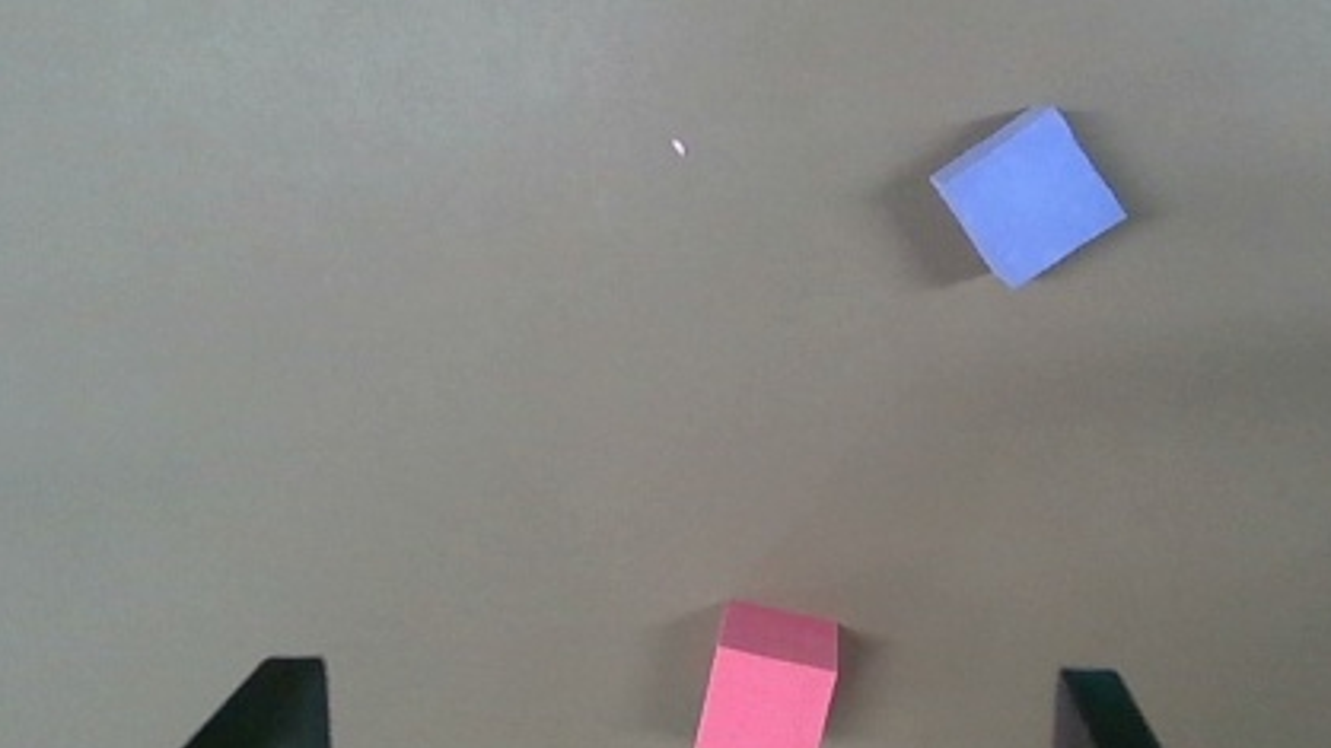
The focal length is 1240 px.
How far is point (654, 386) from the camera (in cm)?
64.6
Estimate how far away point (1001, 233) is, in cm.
56.9
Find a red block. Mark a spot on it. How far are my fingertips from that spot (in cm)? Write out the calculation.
Where the fingertips would meet: pixel (693, 731), depth ≈ 16.4 cm
Red block: pixel (772, 689), depth ≈ 61.1 cm
Forward = object depth − fingertip depth = 61.1 − 16.4 = 44.7 cm
Right of the fingertips ≈ 1.1 cm
Down from the fingertips ≈ 14.8 cm
Total distance = √(forward² + right² + down²) = √(44.7² + 1.1² + 14.8²) = 47.1 cm
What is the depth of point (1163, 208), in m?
0.623
